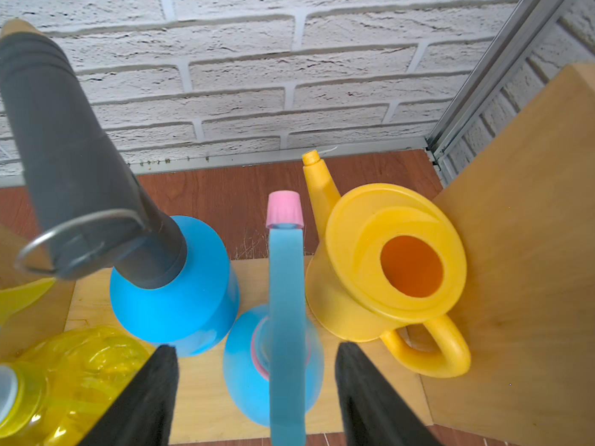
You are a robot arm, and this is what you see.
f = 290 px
(1) How far ahead of the fingertips is the blue pressure sprayer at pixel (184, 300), measured along the gripper's pointing direction? Give it in centimetres. Digits only.
Solution: 7.8
(2) Is the tool tip left of the shelf rack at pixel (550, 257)? Return a boolean.
Solution: True
(3) Give me the side offset to the blue pressure sprayer, measured from the fingertips. Give it in centimetres. Digits only. Use signs: + is right.
Solution: -5.1
(4) Camera-to-shelf rack range? Give it in centimetres. Digits only.
Solution: 13.9
